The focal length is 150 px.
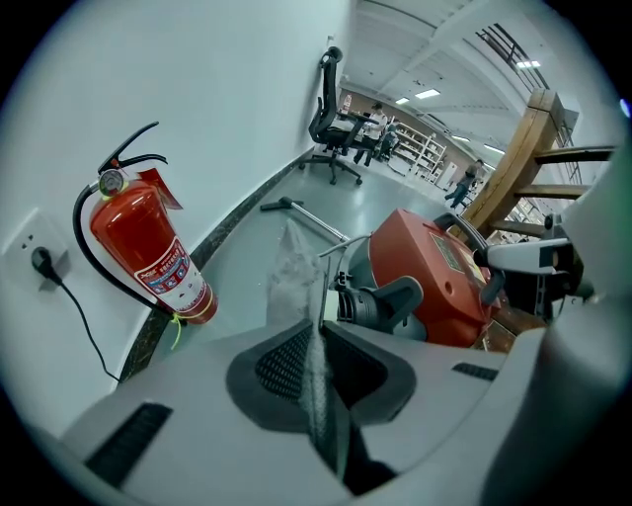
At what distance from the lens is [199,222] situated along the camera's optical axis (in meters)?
0.43

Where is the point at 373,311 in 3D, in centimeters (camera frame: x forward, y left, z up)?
(12.3, -5.2, -5.5)

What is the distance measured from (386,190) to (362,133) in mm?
842

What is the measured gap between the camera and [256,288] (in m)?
0.50

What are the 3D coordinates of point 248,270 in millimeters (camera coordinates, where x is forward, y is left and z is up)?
(539, 258, -76)

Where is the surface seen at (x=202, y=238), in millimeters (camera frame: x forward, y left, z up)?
(458, 403, 42)

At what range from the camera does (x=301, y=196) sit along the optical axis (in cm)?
102.4

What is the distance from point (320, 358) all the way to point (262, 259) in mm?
539

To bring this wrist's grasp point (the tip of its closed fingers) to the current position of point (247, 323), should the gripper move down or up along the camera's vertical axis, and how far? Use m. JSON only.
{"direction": "down", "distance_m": 0.177}

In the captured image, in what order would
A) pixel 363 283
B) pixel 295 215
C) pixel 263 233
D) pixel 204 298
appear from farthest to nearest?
1. pixel 295 215
2. pixel 263 233
3. pixel 204 298
4. pixel 363 283

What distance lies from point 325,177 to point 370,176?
3.025 ft

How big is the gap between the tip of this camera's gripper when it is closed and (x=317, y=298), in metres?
0.02

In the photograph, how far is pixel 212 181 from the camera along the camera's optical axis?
42.0 centimetres

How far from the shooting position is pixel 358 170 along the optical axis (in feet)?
6.42

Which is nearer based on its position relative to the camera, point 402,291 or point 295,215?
point 402,291

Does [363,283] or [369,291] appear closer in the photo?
[369,291]

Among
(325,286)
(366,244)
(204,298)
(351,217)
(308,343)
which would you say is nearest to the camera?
(308,343)

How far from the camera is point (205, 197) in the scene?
0.42 metres

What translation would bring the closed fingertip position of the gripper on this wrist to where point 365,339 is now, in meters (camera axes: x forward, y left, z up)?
(-0.032, -0.022, 0.000)

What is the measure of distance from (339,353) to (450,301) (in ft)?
0.34

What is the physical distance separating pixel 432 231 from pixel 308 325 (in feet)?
0.65

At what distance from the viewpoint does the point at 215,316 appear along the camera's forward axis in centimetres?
39.9

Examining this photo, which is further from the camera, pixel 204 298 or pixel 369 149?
pixel 369 149

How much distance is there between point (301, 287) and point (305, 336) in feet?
0.14

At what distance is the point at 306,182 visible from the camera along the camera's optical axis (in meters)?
1.21

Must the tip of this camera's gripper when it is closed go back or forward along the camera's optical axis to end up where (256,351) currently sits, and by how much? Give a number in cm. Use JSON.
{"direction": "back", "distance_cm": 4.7}

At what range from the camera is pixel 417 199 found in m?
1.97
